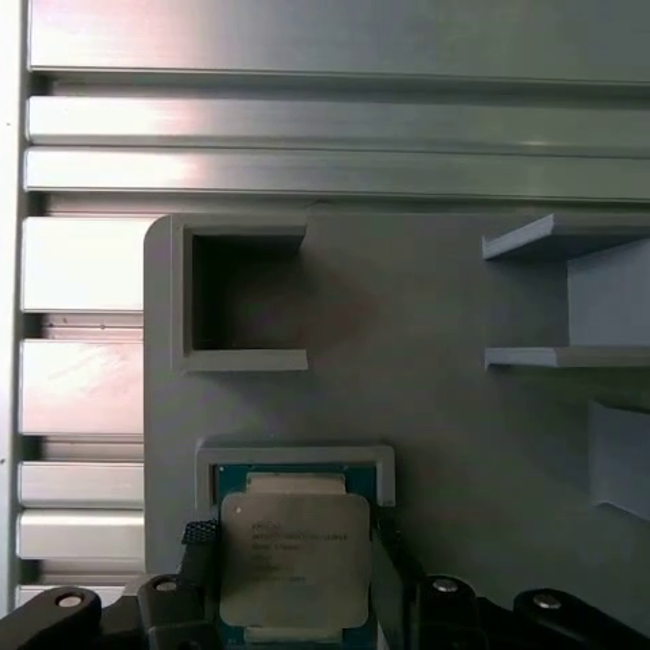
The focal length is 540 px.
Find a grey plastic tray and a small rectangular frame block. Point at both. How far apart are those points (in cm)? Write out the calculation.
Grey plastic tray: pixel (393, 304), depth ≈ 17.0 cm
Small rectangular frame block: pixel (624, 276), depth ≈ 14.5 cm
Gap across the image ≈ 5.8 cm
Depth gap = 17.0 - 14.5 = 2.5 cm
Distance = √(gap across the image² + depth gap²) = √(5.8² + 2.5²) = 6.3 cm
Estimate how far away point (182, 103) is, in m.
0.177
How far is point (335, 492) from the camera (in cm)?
15.4
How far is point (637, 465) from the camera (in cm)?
15.2
